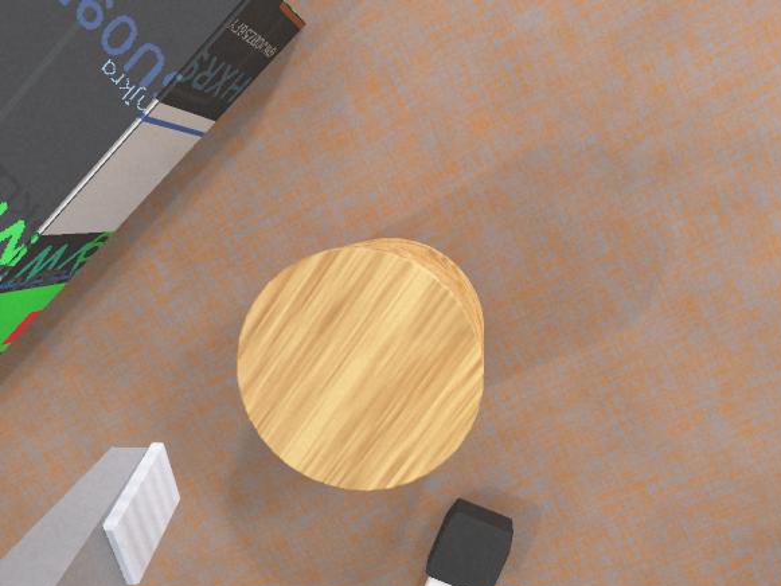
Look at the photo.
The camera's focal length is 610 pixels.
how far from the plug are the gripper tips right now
about 97 mm
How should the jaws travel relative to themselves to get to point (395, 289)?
left by 20 mm, up by 9 mm and forward by 43 mm
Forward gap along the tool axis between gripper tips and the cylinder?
about 38 mm
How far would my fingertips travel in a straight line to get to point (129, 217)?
about 145 mm
